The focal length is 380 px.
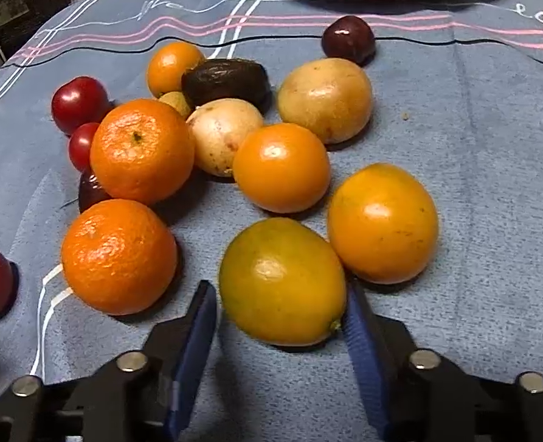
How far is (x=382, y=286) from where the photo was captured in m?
0.125

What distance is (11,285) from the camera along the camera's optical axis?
0.164 m

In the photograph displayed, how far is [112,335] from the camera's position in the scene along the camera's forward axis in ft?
0.452

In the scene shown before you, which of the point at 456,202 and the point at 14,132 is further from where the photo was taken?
the point at 14,132

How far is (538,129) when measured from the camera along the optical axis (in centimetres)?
13.8

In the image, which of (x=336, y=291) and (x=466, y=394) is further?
(x=336, y=291)

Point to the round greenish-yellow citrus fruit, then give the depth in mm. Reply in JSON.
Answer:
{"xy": [282, 282], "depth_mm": 102}

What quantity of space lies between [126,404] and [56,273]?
0.352 feet

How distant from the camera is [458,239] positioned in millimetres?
125

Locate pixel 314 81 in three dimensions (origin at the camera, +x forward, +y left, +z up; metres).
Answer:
(0.156, -0.019, 0.061)

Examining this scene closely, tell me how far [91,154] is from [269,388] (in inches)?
4.54

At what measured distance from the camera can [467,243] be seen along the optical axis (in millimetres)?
123

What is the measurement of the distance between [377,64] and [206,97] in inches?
3.92

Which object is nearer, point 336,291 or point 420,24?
point 336,291

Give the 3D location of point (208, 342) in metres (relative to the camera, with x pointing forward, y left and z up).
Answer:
(0.107, 0.019, -0.036)

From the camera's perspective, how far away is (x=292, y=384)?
113mm

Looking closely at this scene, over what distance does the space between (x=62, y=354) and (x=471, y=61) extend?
243mm

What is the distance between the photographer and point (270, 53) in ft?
0.746
